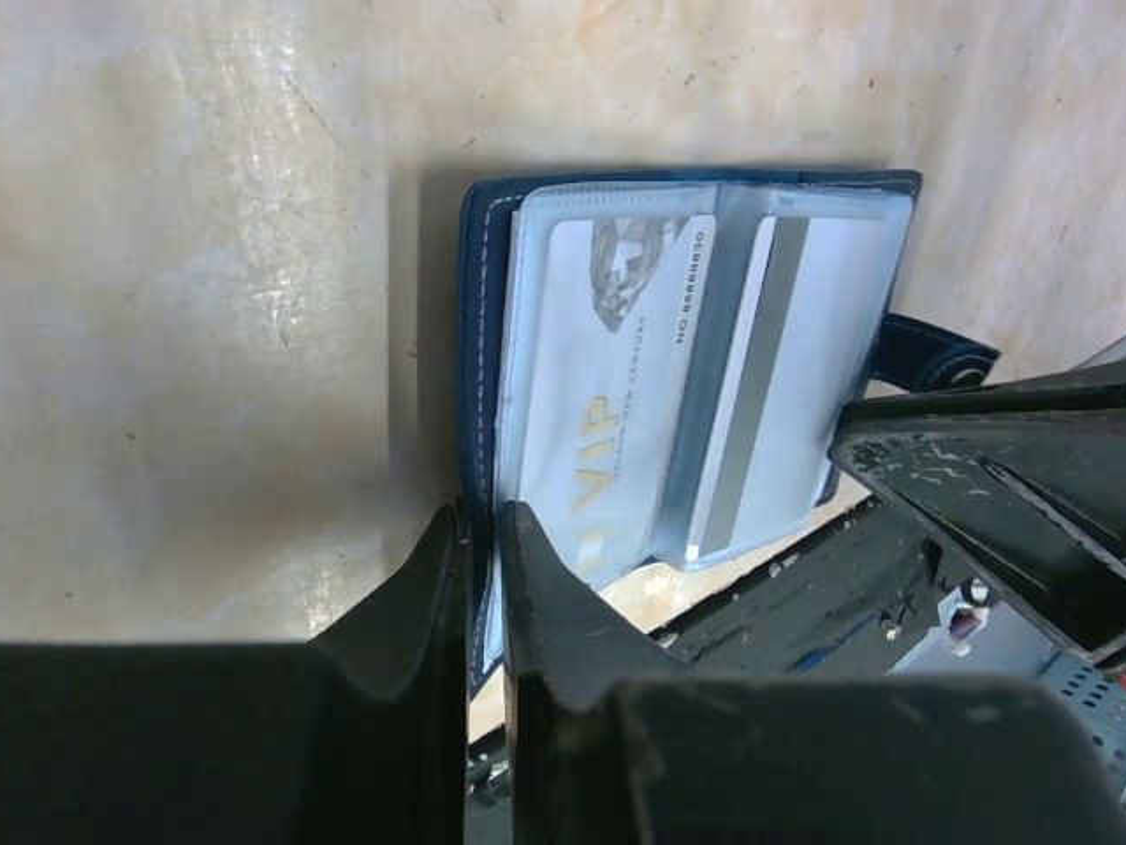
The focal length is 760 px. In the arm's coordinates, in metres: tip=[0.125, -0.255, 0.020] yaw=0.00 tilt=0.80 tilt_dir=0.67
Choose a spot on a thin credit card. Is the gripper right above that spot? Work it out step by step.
Thin credit card: pixel (625, 264)
Where the gripper would land: (454, 501)
Error right in the picture ≈ 0.033 m
Error up in the picture ≈ 0.046 m
Picture right, in the arm's axes = (cos(yaw), sin(yaw)) = (cos(0.00), sin(0.00)) = (1.000, 0.000)
Picture up, in the arm's axes = (-sin(yaw), cos(yaw)) = (0.000, 1.000)
Move = error right × picture right + error up × picture up = 0.033 × (1.000, 0.000) + 0.046 × (0.000, 1.000) = (0.033, 0.046) m
Target = tip + move = (0.125, -0.255) + (0.033, 0.046) = (0.158, -0.209) m
Distance to move = √(0.033² + 0.046²) = 0.057 m
Lined up (within 0.02 m)? 0.057 ≥ 0.02, so no
